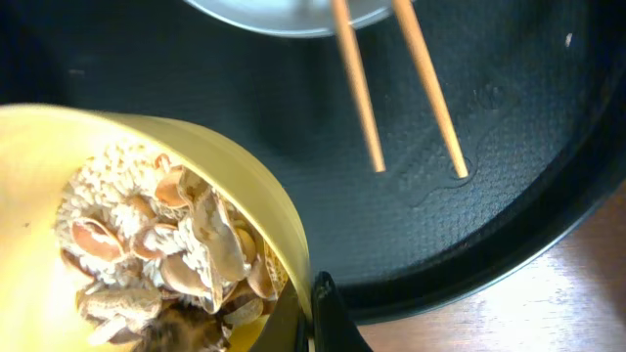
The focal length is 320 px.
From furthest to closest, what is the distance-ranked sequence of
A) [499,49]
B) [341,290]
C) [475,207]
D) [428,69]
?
[341,290] → [475,207] → [499,49] → [428,69]

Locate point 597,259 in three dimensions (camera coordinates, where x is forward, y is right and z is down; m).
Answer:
(0.196, 0.176, 0.051)

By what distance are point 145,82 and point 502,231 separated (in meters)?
0.232

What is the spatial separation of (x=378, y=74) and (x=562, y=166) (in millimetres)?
117

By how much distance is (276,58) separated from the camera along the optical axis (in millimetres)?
178

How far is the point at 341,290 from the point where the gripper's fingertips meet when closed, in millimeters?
126

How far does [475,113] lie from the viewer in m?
0.176

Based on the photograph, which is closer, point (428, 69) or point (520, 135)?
point (428, 69)

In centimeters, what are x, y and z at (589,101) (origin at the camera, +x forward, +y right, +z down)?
(16.9, 14.8, -4.1)

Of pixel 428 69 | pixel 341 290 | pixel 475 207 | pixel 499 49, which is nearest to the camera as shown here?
pixel 428 69

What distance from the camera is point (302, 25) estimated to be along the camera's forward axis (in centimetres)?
16.0

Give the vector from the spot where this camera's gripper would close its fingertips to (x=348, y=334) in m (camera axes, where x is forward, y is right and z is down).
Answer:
(-0.036, 0.007, -0.004)

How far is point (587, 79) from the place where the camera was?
16.6 centimetres

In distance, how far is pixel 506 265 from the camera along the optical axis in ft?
0.600

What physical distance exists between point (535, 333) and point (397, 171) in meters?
0.150

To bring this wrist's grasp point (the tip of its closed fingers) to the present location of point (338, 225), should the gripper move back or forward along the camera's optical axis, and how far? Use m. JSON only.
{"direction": "forward", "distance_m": 0.106}

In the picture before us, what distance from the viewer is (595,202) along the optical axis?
166 millimetres

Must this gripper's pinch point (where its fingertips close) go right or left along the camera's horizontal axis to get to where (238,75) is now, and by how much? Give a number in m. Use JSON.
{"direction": "left", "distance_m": 0.043}

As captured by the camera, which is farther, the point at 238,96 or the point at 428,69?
the point at 238,96

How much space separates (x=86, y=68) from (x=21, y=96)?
0.133 ft

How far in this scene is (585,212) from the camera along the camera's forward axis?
167 mm

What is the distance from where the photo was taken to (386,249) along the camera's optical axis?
20.2 cm

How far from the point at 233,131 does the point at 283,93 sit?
38mm

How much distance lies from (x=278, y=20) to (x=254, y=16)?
12mm

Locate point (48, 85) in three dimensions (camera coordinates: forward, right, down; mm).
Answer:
(192, -162, -56)

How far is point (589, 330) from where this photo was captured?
20.8cm

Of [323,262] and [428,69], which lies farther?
[323,262]
